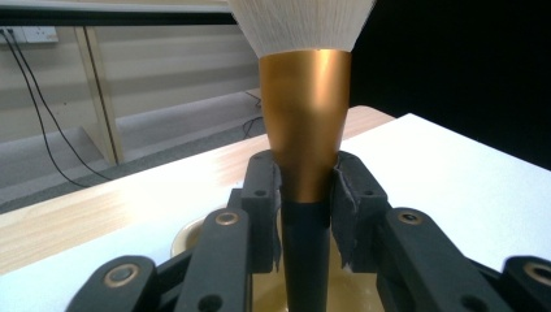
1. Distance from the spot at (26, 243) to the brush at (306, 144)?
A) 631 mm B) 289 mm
B
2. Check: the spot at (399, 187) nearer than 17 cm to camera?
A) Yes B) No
B
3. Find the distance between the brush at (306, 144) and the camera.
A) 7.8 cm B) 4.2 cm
A
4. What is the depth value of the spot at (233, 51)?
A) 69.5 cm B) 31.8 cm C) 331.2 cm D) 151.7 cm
D
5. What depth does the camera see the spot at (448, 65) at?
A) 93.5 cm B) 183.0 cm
A
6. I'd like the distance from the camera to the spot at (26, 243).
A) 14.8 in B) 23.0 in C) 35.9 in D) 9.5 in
D
